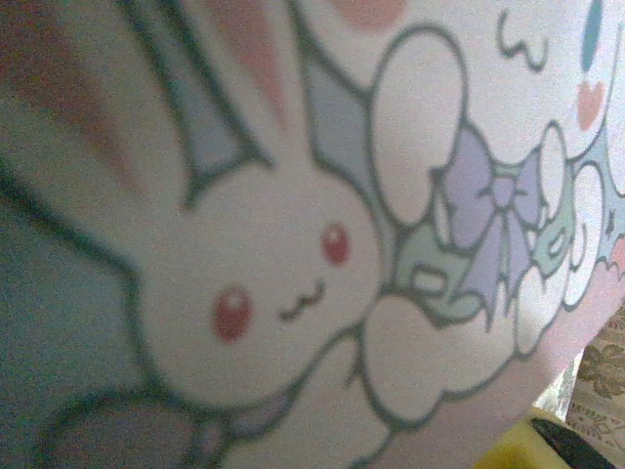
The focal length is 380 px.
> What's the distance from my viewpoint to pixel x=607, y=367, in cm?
Around 48.6 cm.
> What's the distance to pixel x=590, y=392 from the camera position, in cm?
Estimated at 49.0 cm.
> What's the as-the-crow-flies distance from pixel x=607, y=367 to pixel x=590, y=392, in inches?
Roughly 1.5 in in a straight line.
